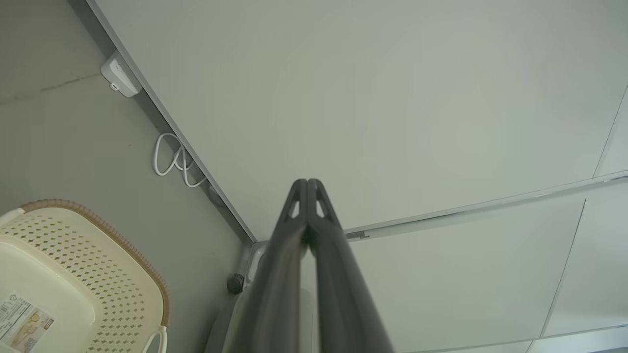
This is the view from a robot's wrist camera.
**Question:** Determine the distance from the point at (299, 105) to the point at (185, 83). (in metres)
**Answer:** 0.300

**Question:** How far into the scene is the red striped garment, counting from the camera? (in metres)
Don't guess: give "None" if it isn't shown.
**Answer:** None

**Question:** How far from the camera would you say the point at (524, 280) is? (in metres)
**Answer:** 1.015

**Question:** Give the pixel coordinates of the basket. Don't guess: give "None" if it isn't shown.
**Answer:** (97, 274)

